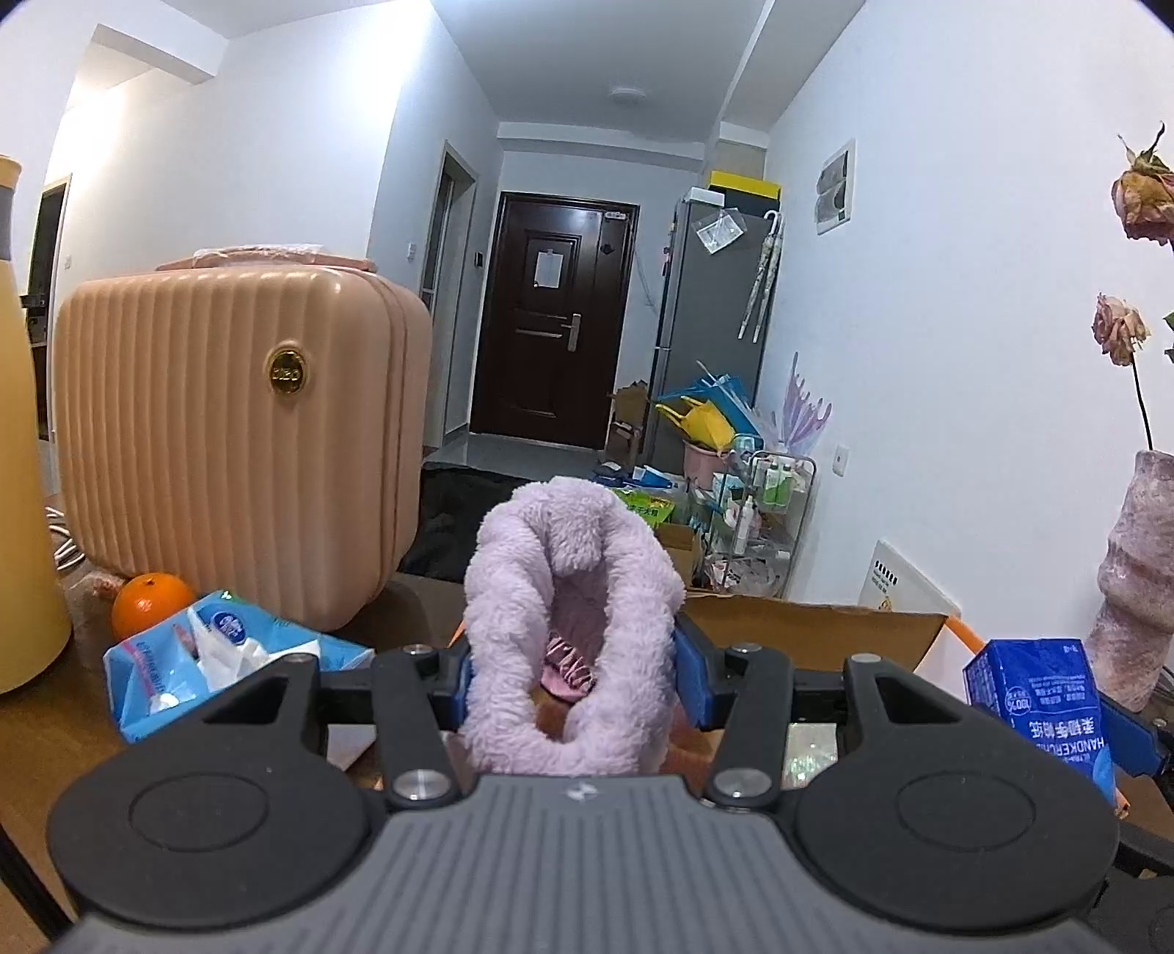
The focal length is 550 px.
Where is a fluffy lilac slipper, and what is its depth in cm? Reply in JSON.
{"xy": [514, 624], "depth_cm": 12.0}
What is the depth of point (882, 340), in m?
1.41
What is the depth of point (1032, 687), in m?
0.13
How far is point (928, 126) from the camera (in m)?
1.05
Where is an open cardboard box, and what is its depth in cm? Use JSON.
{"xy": [808, 632], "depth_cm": 34.2}
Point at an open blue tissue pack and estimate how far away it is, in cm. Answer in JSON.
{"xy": [213, 661], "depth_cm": 19.9}
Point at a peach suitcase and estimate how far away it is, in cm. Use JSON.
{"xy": [235, 448], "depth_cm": 28.0}
